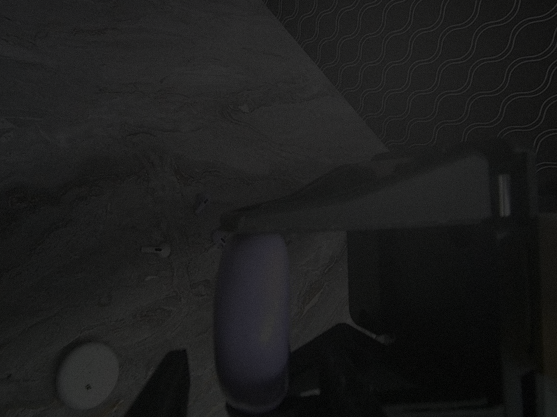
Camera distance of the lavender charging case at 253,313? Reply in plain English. From the lens, the lavender charging case at 253,313 is about 8.7 cm away.
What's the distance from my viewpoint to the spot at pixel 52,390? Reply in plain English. The camera is separated from the spot at pixel 52,390 by 28.2 cm.
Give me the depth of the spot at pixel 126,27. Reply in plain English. From the look of it, the spot at pixel 126,27 is 51.5 cm from the camera.
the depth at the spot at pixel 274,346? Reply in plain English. Relative to the camera, the spot at pixel 274,346 sits at a depth of 8.7 cm.
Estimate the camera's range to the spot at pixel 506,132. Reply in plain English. Seen from the camera, the spot at pixel 506,132 lies at a depth of 63.5 cm.
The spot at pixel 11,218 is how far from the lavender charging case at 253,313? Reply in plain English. The vector from the lavender charging case at 253,313 to the spot at pixel 11,218 has a length of 35.5 cm.
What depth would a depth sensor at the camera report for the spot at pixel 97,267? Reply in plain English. In this image, the depth of the spot at pixel 97,267 is roughly 34.1 cm.
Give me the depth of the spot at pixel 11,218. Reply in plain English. The spot at pixel 11,218 is at a depth of 31.7 cm.
